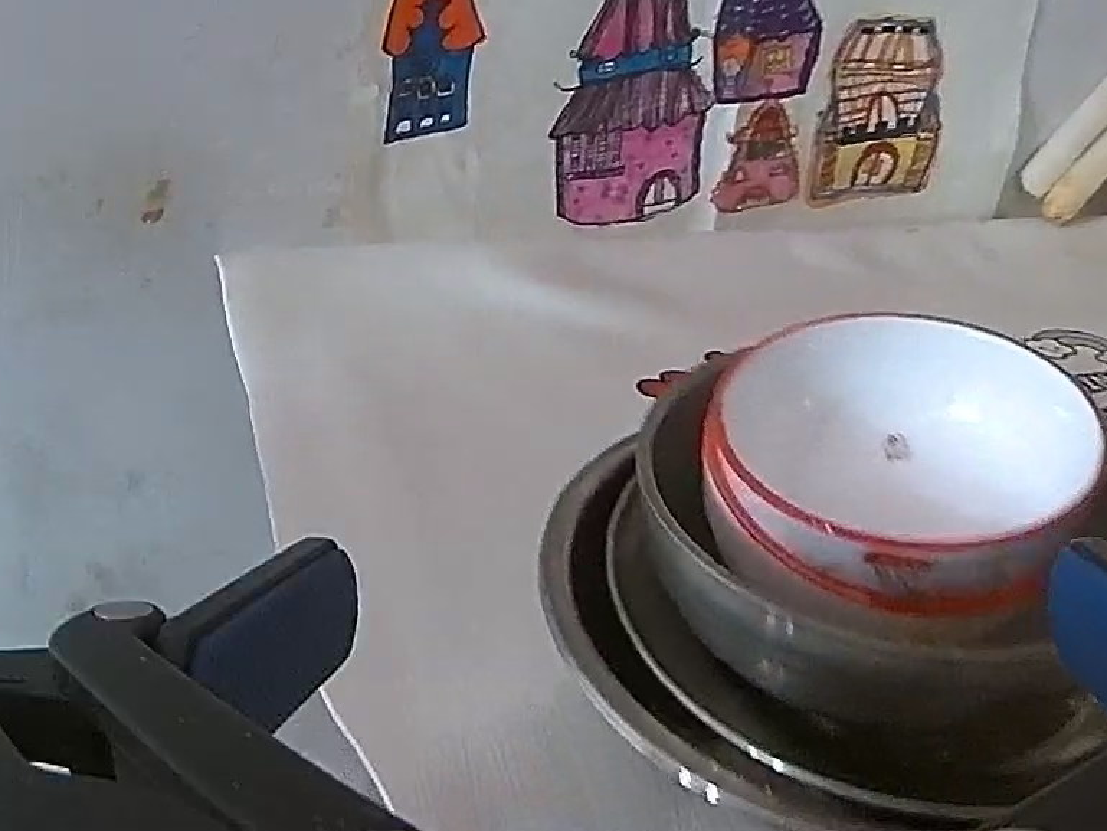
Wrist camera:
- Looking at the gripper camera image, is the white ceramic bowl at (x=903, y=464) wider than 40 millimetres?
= yes
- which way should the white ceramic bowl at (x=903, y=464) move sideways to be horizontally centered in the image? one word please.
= left
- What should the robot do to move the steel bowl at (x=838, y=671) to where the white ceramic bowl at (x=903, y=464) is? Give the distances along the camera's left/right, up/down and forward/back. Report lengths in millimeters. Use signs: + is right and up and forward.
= (+18, +33, +38)
